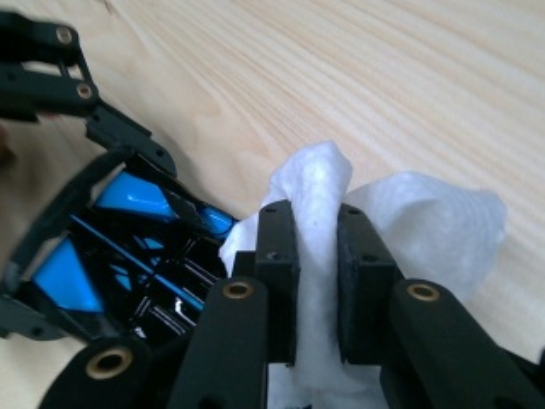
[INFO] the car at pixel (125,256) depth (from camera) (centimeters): 13.2
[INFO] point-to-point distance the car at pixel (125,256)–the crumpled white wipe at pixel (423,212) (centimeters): 10.0
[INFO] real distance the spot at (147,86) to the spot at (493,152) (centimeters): 17.9
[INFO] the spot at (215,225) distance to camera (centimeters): 13.3
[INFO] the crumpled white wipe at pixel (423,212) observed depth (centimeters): 8.8
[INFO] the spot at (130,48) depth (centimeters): 23.2
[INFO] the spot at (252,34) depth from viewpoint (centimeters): 21.3
